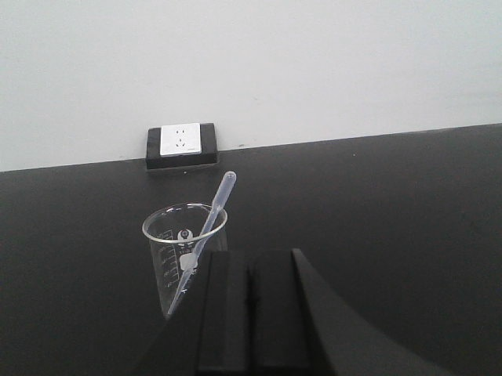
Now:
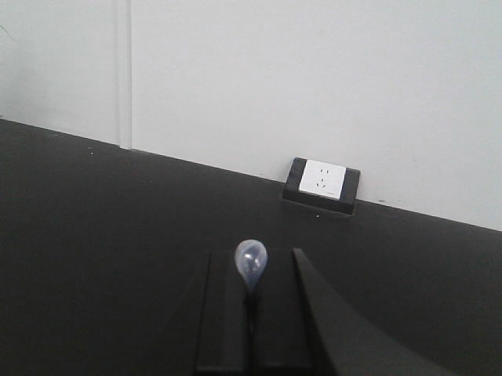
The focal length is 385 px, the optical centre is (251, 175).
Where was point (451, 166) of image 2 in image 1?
[285, 94]
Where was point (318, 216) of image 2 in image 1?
[185, 172]
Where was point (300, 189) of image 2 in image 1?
[162, 154]
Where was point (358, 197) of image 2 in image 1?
[220, 148]
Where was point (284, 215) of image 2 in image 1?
[152, 181]
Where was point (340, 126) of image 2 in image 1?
[180, 85]
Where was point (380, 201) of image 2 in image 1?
[240, 146]
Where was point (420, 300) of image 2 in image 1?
[285, 200]
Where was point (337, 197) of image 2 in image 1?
[199, 150]
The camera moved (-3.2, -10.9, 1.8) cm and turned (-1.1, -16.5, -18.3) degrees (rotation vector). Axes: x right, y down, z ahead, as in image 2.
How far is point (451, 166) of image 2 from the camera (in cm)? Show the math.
In image 1: (285, 94)
Lens distortion: small
Corrected for the turn = (285, 94) rotated by (1.1, 16.5, 18.3) degrees = (429, 114)
Disparity in y = 114 − 166 = -52 px
Pixels from centre = 114 − 175 = -61 px
Depth = (focal length × move down − pixels from centre × move ahead) / disparity = (385 × (-10.9) − (-61) × 1.8) / (-52) = (-4196.5 − (-109.8)) / (-52) = -4086.7 / (-52) = 78.6 cm
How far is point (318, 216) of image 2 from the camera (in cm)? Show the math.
In image 1: (185, 172)
Lens distortion: small
Corrected for the turn = (185, 172) rotated by (1.1, 16.5, 18.3) degrees = (300, 162)
Disparity in y = 162 − 216 = -54 px
Pixels from centre = 162 − 175 = -13 px
Depth = (focal length × move down − pixels from centre × move ahead) / disparity = (385 × (-10.9) − (-13) × 1.8) / (-54) = (-4196.5 − (-23.4)) / (-54) = -4173.1 / (-54) = 77.3 cm
